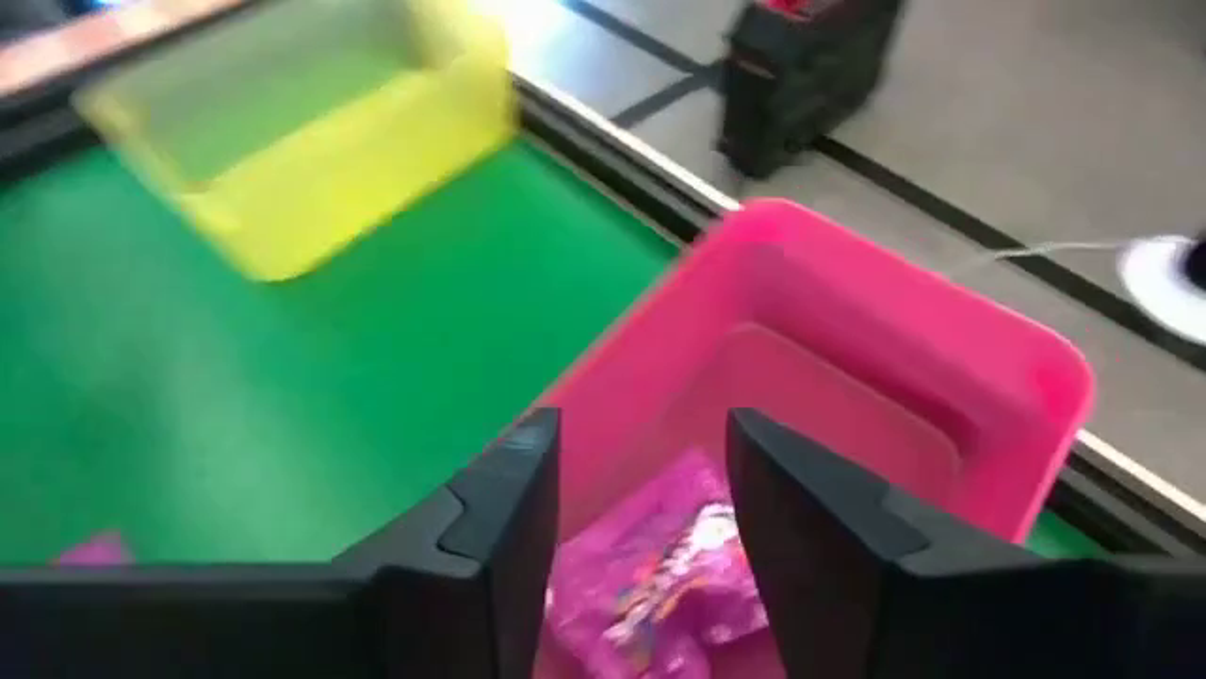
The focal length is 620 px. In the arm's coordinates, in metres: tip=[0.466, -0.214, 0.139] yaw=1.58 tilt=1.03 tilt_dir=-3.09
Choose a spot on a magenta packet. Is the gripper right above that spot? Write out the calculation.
Magenta packet: pixel (656, 564)
Where the gripper would land: (661, 610)
Gap right in the picture ≈ -0.001 m
Gap up in the picture ≈ 0.015 m
Picture right, in the arm's axes = (cos(yaw), sin(yaw)) = (cos(1.58), sin(1.58)) = (-0.009, 1.000)
Picture up, in the arm's axes = (-sin(yaw), cos(yaw)) = (-1.000, -0.009)
Move = gap right × picture right + gap up × picture up = -0.001 × (-0.009, 1.000) + 0.015 × (-1.000, -0.009) = (-0.015, -0.001) m
Goal = tip + move = (0.466, -0.214) + (-0.015, -0.001) = (0.451, -0.215) m
Distance to move = √((-0.015)² + (-0.001)²) = 0.015 m
Lined up (within 0.02 m)? 0.015 < 0.02, so yes
